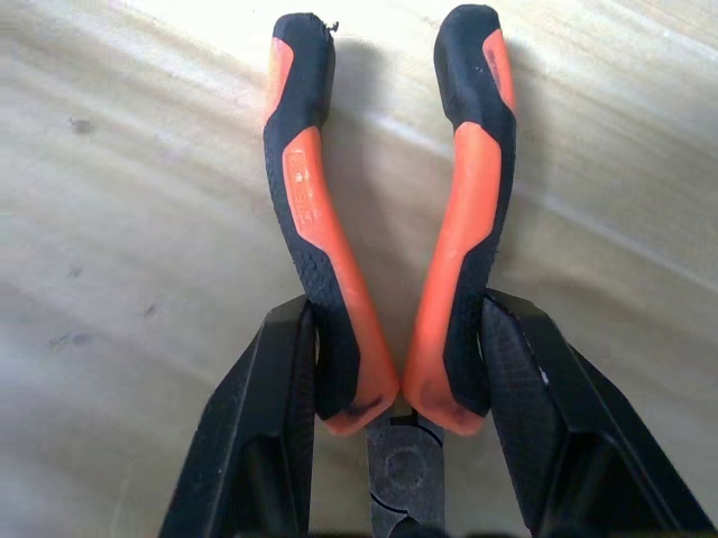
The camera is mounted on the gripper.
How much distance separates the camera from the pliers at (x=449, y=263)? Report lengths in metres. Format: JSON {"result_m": 0.09}
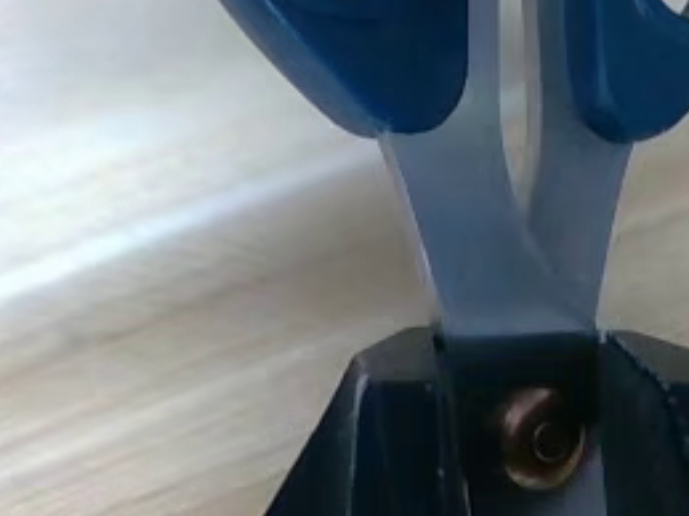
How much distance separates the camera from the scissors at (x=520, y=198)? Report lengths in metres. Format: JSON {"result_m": 0.10}
